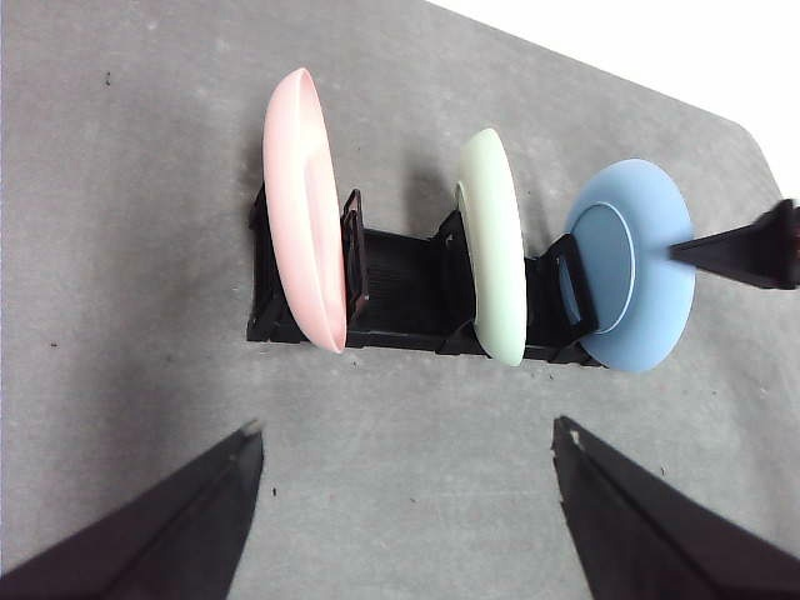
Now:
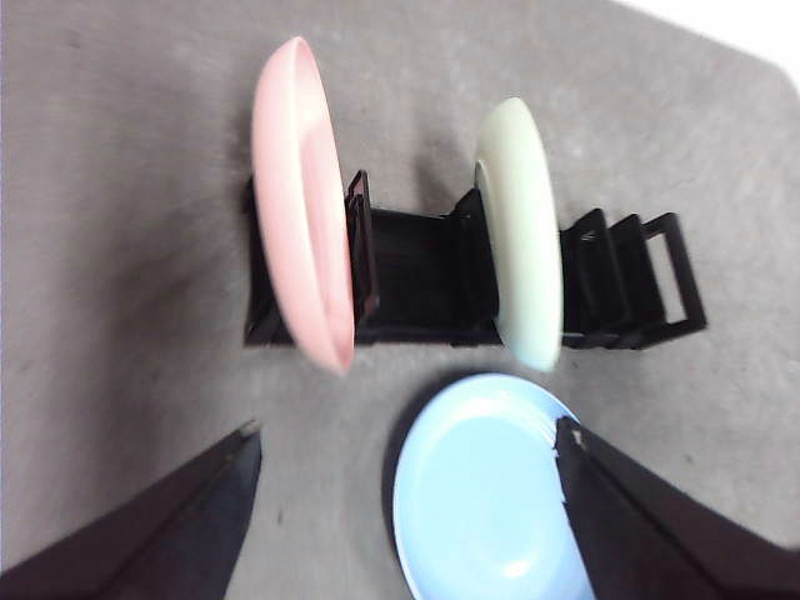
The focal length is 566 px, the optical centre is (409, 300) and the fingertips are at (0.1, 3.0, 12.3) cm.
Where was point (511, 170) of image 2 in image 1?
[485, 189]
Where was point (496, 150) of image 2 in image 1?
[473, 172]
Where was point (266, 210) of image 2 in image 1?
[274, 212]
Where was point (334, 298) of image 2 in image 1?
[329, 293]
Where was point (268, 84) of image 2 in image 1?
[276, 105]
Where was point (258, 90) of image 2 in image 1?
[267, 112]
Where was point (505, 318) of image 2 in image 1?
[480, 313]
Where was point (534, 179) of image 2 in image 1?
[504, 196]
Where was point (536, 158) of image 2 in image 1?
[505, 177]
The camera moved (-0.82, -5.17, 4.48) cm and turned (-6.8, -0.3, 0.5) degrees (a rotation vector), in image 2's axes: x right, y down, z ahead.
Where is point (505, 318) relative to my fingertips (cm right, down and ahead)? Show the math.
Match in image 1: (480, 313)
Lens distortion: small
With the camera's turn undone = (480, 313) rotated by (6.8, 0.3, -0.5) degrees = (483, 245)
Parallax in y = 245 − 318 = -73 px
Pixels from centre = 245 − 300 = -55 px
Depth = (focal length × move down − pixels from centre × move ahead) / parallax = (566 × (-5.17) − (-55) × 4.48) / (-73) = (-2926.22 − (-246.4)) / (-73) = -2679.82 / (-73) = 36.7 cm
Right of the camera = (x − centre x) × depth / focal length = (505 − 409) × 36.7 / 566 = 6.2 cm
Down from the camera = (y − centre y) × depth / focal length = (318 − 300) × 36.7 / 566 = 1.2 cm
From the fingertips = (right, down, depth) − fingertips = (6.2, 1.2, 36.7) − (0.1, 3.0, 12.3) = (6.1, -1.8, 24.4) cm
Between the fingers? no
